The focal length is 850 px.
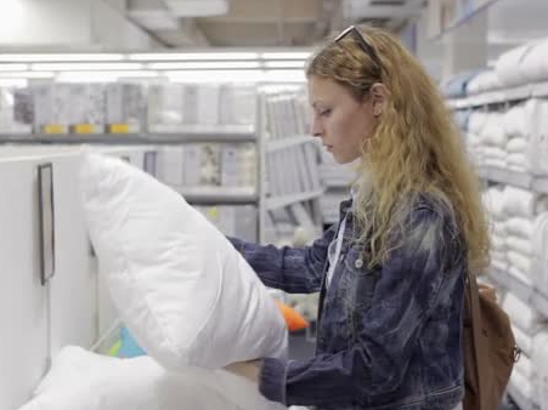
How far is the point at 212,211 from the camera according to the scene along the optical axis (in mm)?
5705

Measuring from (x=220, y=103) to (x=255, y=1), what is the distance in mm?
7784

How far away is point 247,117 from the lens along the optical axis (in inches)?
228

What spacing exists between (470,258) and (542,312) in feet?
7.05

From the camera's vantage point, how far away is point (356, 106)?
60.3 inches

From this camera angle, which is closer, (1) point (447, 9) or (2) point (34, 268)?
(2) point (34, 268)

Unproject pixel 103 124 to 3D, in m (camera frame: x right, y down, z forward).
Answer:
(-1.16, -0.55, 5.83)

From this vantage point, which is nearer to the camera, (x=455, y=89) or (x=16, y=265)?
(x=16, y=265)

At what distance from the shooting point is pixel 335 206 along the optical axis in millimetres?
6963

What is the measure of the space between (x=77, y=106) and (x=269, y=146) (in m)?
1.35

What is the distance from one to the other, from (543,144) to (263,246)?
6.93 ft

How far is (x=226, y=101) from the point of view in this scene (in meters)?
5.74

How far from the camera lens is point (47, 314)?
6.02 feet

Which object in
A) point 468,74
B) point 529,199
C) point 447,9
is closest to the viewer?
point 529,199

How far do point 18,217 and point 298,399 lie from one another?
625 millimetres

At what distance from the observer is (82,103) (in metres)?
5.86

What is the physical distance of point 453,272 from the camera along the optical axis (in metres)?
1.47

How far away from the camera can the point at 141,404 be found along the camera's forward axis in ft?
5.22

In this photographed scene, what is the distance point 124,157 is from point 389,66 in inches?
62.4

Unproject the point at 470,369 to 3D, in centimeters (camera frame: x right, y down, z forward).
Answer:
(38, 31, 162)

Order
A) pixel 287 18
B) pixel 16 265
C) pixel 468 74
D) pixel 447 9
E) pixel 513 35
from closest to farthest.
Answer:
1. pixel 16 265
2. pixel 468 74
3. pixel 447 9
4. pixel 513 35
5. pixel 287 18

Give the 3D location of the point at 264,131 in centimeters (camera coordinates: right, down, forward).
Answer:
(-7, -50, 580)

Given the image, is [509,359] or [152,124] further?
[152,124]
